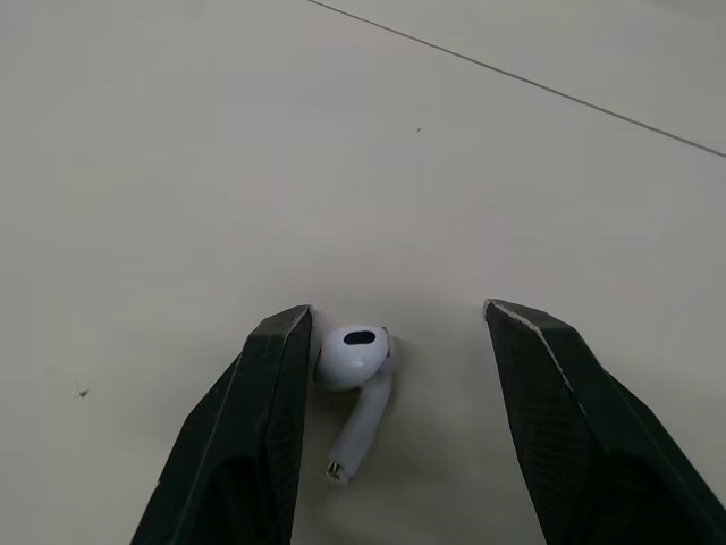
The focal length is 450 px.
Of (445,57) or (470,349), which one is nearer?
(470,349)

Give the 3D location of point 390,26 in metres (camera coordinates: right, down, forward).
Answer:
(0.009, -0.090, 0.160)

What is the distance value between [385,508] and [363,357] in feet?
0.100

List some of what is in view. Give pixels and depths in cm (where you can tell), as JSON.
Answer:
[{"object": "loose earbud", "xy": [357, 375], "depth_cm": 8.8}, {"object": "table", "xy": [171, 136]}]

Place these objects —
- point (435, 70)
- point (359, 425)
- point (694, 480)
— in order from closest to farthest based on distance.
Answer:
point (694, 480) < point (359, 425) < point (435, 70)

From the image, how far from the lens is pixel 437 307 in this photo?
4.19 inches

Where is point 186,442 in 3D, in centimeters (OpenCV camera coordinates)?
(-2.6, 2.4, 6.3)

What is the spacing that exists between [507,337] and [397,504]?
40mm

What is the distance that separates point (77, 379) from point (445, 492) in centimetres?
8.0

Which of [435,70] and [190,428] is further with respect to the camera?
[435,70]

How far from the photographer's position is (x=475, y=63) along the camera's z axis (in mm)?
157

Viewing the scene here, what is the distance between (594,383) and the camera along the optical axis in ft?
0.214

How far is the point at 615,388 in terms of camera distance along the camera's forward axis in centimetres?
6.5

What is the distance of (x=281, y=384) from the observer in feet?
0.239

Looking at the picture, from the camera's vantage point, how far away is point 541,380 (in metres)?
0.073

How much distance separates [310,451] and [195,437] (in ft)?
0.110

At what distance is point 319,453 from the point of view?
0.091 meters

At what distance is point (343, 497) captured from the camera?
88 millimetres
